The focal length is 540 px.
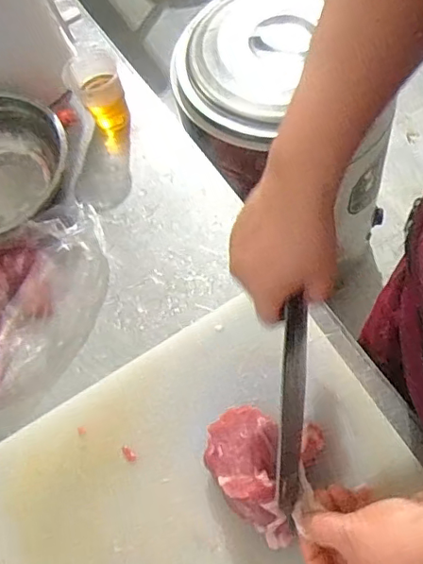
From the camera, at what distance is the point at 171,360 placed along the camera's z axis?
1.739 feet

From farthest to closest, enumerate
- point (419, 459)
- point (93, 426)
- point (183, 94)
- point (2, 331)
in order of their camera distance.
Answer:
point (183, 94) > point (2, 331) > point (93, 426) > point (419, 459)

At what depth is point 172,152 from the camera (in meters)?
0.66

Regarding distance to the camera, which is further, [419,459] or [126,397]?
[126,397]

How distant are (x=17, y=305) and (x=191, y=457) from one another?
245 mm

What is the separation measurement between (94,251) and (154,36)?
1544 millimetres

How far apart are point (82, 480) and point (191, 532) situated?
108 mm

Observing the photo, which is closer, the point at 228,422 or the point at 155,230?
the point at 228,422

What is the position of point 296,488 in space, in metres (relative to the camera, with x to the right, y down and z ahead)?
(0.070, 0.167, 0.437)

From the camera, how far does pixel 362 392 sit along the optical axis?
19.60 inches

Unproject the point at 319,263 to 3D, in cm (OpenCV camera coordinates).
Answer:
(7.9, -1.4, 38.8)

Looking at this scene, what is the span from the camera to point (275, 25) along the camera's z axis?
3.040ft

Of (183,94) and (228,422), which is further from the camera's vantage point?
(183,94)

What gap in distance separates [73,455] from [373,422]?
10.79 inches

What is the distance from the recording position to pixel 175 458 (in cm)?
49.1

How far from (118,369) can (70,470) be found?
0.320 ft

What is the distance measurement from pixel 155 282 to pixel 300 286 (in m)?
0.23

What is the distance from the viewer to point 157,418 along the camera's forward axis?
0.51 metres

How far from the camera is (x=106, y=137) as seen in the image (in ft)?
2.27

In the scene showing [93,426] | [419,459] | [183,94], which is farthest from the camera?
[183,94]

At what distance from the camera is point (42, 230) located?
0.58 meters

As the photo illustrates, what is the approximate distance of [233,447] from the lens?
1.510 ft

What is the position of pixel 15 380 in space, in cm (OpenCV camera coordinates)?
(-18.8, 9.5, 55.3)
